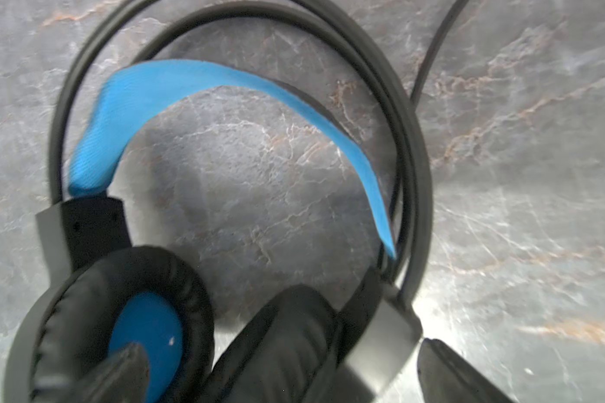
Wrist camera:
Query: To centre the headphones located at x=156, y=312 in the shot, which way should the camera pan, left or right?
Result: Left.
Query: A vertical line starts at the photo's centre and slides sideways. To cross the headphones located at x=156, y=312 before reaching a side edge, which way should it slide, left or right?
Result: Left.
Query: Facing the lens head-on, would the blue inner headband located at x=145, y=88 be off to your left or right?
Result: Right.
